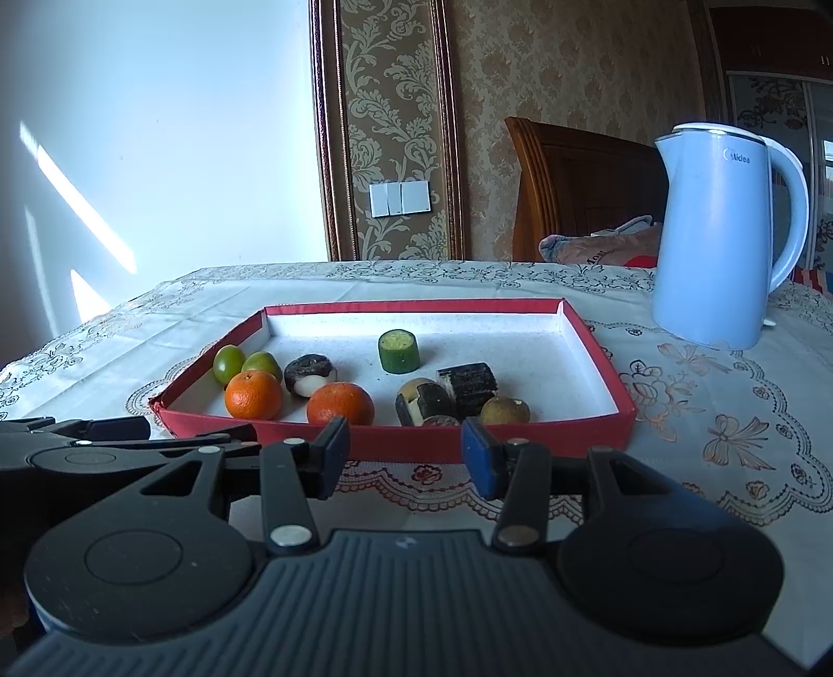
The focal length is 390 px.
depth of the pale blue kettle at x=721, y=235 -> 28.4 cm
Is the red-rimmed tray at x=396, y=443 nearer the camera than the wooden chair at x=578, y=193, or is it the reverse? -> The red-rimmed tray
how far the green cucumber stub at x=399, y=352 from the red-rimmed tray at x=396, y=443 -> 10.8 cm
